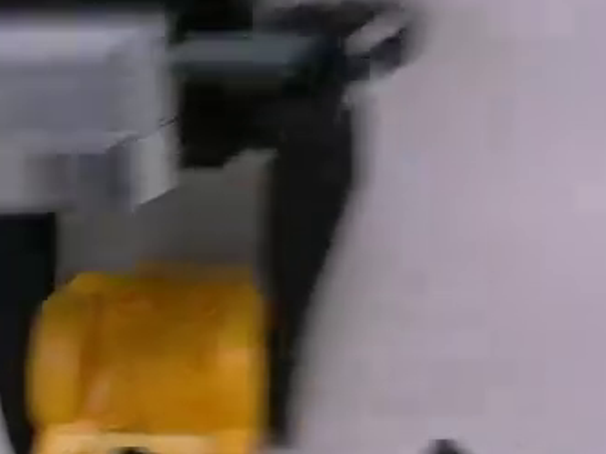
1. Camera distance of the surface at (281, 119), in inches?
The surface at (281, 119) sits about 6.1 inches away.
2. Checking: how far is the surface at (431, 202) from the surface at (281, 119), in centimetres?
roughly 9.0 centimetres
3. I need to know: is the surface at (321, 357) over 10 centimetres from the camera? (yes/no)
yes
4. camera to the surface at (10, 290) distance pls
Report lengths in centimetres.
Somewhere near 15.9 centimetres.
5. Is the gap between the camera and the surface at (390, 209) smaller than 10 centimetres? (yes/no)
no
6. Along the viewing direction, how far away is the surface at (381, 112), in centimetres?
24.7 centimetres.
